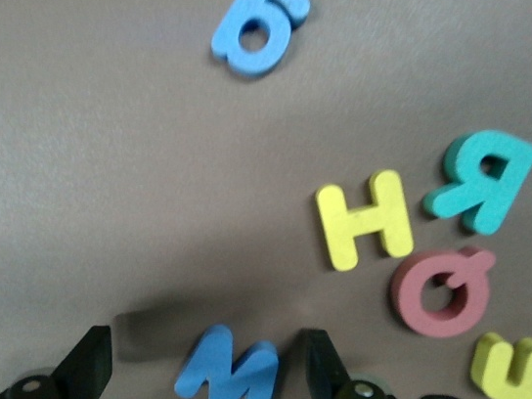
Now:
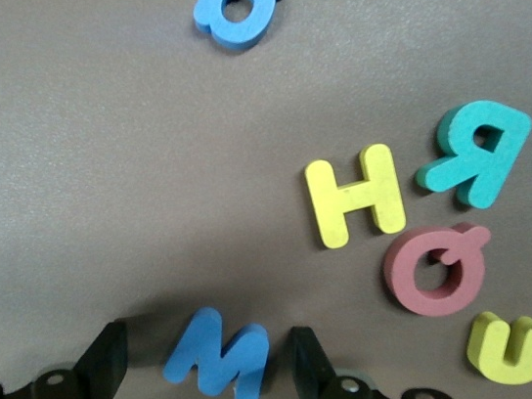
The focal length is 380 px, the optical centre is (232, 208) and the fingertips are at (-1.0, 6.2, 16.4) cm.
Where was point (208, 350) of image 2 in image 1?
[219, 367]
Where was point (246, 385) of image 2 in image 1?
out of view
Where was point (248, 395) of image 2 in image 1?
out of view
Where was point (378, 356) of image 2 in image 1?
[385, 373]
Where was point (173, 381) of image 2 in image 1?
[184, 397]
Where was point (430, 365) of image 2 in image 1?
[435, 384]
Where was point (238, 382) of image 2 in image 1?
[247, 398]
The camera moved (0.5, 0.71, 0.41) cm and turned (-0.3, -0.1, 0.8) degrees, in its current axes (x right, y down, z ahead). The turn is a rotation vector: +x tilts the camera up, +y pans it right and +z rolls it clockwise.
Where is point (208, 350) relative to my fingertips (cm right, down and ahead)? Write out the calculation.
Same point in image 1: (219, 367)
Lens distortion: small
Without the rotation = (219, 367) rotated by (0.3, 0.1, -0.8) degrees = (222, 365)
Disparity in y = 365 - 350 = 15 px
Pixels from centre = 365 - 208 = 157 px
Depth = (focal length · move down - pixels from centre · move ahead) / disparity = (380 · 0.71 - 157 · 0.41) / 15 = (269.8 - 64.37) / 15 = 205.43 / 15 = 13.7 cm
Right of the camera = (x - centre x) · depth / focal length = (208 - 232) · 13.7 / 380 = -0.9 cm
Down from the camera = (y - centre y) · depth / focal length = (350 - 208) · 13.7 / 380 = 5.1 cm
Offset = (right, down, depth) - fingertips = (-0.9, 5.1, 13.7) - (-1.0, 6.2, 16.4) = (0.1, -1.1, -2.7) cm
Between the fingers? maybe
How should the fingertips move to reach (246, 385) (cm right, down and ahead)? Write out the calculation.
Same point in image 1: out of view, so can't triangulate
Depth ≈ 14.4 cm
Right of the camera = (x - centre x) · depth / focal length = (246 - 232) · 14.4 / 380 = 0.5 cm
Down from the camera = (y - centre y) · depth / focal length = (385 - 208) · 14.4 / 380 = 6.7 cm
Offset = (right, down, depth) - fingertips = (0.5, 6.7, 14.4) - (-1.0, 6.2, 16.4) = (1.5, 0.5, -2.0) cm
Between the fingers? yes
